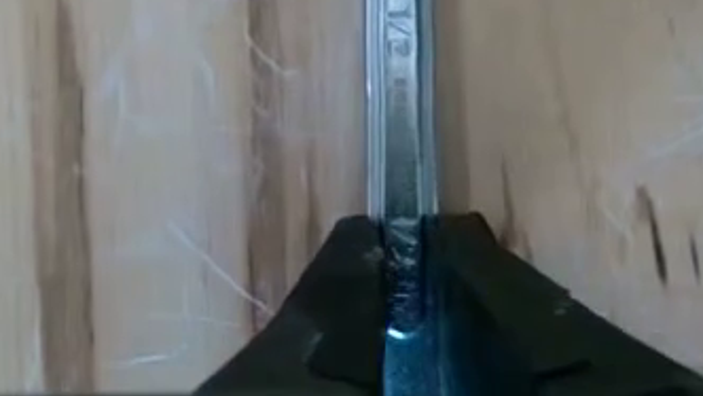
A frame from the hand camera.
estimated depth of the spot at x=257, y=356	6.5 centimeters
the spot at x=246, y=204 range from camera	8.6 centimeters
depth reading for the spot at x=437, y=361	8.8 centimeters
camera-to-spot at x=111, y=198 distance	8.6 centimeters
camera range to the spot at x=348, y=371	6.2 centimeters
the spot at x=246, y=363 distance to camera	6.4 centimeters
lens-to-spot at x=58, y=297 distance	8.8 centimeters
